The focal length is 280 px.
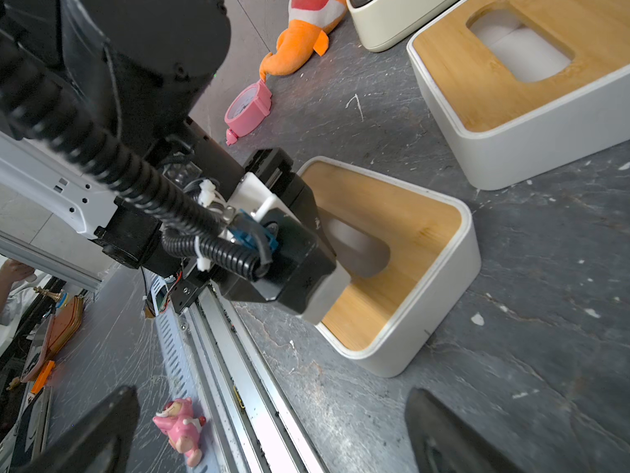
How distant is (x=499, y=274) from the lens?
22.2 centimetres

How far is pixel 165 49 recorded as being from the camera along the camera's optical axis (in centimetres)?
9.0

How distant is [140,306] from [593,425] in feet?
1.846

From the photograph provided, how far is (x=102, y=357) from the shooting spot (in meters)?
0.461

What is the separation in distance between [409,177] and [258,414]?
268 mm

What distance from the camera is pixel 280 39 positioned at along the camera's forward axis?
59.6cm

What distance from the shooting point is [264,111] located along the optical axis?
57.2 cm

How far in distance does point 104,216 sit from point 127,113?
33.4cm

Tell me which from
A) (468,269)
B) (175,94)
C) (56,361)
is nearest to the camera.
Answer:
(175,94)

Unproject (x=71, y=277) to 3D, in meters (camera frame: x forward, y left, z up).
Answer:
(0.614, 0.606, -0.094)

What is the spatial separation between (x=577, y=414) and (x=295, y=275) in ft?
0.584

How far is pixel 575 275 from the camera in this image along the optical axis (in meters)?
0.202

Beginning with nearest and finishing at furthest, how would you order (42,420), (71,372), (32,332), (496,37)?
1. (496,37)
2. (42,420)
3. (71,372)
4. (32,332)

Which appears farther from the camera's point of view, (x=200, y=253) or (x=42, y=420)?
(x=42, y=420)

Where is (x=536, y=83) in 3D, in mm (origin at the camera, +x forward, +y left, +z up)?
(222, -153, 100)

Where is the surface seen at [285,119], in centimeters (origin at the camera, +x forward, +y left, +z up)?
(52.7, 6.0, 20.6)

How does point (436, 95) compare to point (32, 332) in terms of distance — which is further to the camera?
point (32, 332)

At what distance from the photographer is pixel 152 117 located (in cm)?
10.6

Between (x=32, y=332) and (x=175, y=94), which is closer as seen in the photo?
(x=175, y=94)

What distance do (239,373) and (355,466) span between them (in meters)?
0.144

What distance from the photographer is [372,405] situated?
0.217m

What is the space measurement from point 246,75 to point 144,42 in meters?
0.716

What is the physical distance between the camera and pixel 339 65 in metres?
0.510
